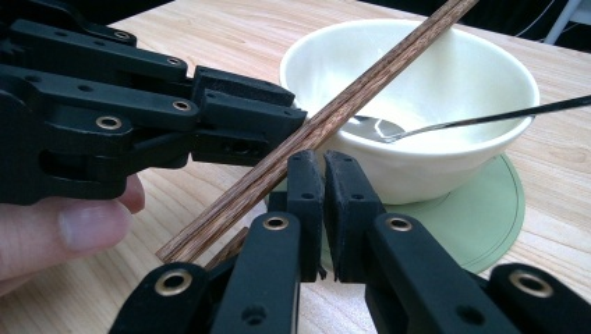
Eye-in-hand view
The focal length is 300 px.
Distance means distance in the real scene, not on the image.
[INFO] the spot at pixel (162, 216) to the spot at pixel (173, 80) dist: 0.102 meters
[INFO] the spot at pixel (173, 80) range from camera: 0.104 meters
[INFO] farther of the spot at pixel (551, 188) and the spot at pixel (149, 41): the spot at pixel (149, 41)
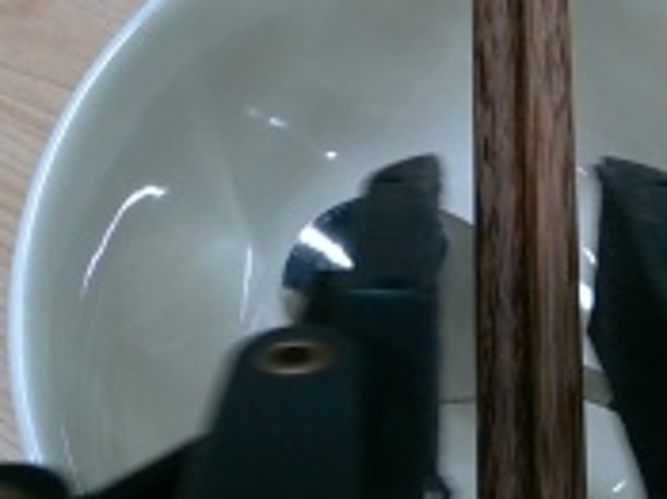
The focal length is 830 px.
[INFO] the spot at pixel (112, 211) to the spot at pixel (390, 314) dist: 0.060 meters
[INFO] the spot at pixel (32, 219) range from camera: 0.109 meters
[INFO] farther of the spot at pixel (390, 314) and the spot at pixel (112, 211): the spot at pixel (112, 211)
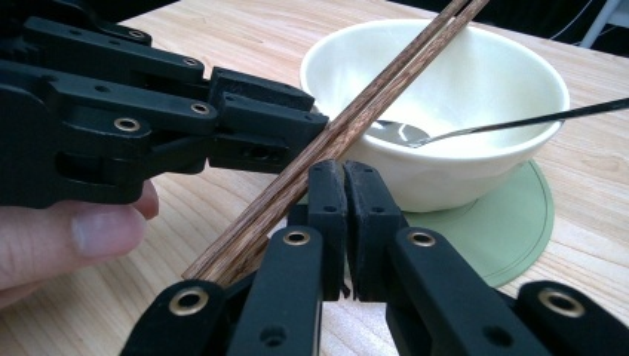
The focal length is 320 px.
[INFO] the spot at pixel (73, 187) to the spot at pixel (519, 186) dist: 0.211 meters
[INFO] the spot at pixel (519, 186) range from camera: 0.189 meters
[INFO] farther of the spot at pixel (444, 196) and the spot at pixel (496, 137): the spot at pixel (496, 137)
